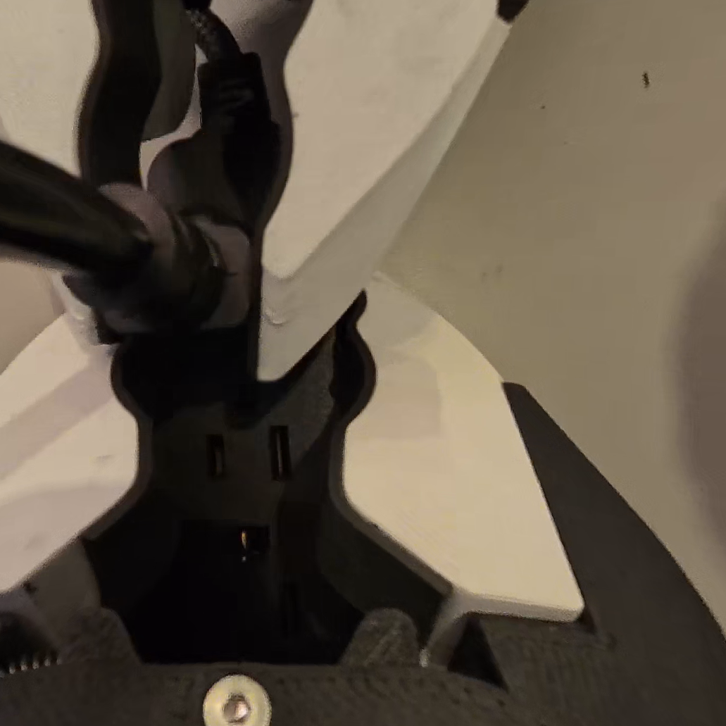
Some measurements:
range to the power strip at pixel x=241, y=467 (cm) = 11
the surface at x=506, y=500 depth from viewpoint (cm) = 8
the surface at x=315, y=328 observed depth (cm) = 8
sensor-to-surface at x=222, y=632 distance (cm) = 11
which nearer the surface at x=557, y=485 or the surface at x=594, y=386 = surface at x=557, y=485
